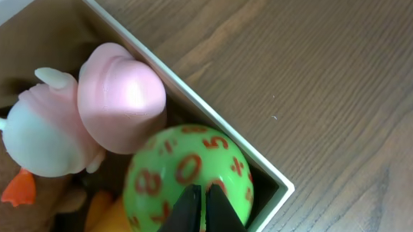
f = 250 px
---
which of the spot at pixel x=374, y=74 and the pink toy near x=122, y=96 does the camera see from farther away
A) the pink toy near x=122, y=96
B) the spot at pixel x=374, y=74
B)
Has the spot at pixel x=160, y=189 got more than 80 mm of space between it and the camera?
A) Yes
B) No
A)
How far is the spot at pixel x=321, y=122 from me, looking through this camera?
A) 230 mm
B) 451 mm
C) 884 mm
A)
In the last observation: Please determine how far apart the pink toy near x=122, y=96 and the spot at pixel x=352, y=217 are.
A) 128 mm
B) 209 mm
B)
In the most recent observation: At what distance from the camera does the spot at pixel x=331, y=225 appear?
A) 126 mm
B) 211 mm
B)
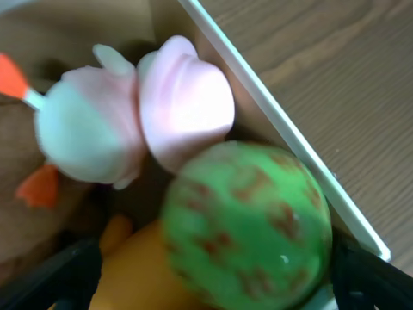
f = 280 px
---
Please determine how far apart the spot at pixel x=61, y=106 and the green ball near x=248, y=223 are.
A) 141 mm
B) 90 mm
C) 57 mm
B)
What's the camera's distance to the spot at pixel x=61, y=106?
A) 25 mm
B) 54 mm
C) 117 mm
C)
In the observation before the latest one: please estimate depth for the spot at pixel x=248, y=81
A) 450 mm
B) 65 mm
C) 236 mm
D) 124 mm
C)
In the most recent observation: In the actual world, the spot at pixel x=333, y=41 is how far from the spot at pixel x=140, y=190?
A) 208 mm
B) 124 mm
A)
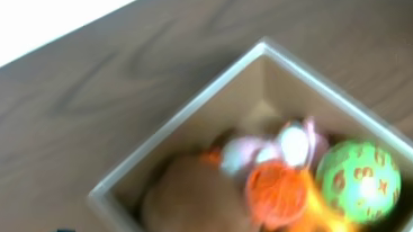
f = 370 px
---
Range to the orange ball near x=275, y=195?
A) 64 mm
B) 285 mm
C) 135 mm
B)
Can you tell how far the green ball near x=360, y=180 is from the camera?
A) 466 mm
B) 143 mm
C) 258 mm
C)
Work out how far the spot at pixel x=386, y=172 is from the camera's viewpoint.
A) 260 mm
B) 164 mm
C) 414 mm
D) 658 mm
A)
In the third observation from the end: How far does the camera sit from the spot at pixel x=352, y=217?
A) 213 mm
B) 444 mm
A)
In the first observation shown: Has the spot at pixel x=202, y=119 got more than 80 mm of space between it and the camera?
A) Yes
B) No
A)
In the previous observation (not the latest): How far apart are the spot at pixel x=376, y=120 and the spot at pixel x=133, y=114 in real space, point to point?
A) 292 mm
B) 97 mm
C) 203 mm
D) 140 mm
C)
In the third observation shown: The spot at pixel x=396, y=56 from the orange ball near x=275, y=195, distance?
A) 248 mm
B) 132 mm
A)
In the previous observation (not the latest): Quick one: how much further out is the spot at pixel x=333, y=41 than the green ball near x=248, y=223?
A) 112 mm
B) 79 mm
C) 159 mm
C)
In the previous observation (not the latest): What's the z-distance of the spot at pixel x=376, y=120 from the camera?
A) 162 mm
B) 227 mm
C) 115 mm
B)
